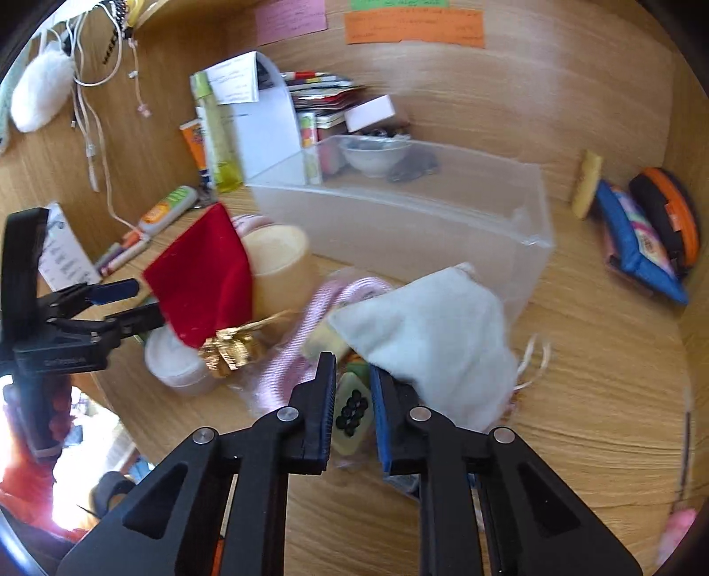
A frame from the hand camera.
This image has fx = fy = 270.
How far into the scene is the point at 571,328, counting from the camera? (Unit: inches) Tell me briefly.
6.9 in from the camera.
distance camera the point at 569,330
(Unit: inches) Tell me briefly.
Maybe 6.8 in.
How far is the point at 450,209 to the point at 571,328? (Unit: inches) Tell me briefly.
roughly 7.6 in
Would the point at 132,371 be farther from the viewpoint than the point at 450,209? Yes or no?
no
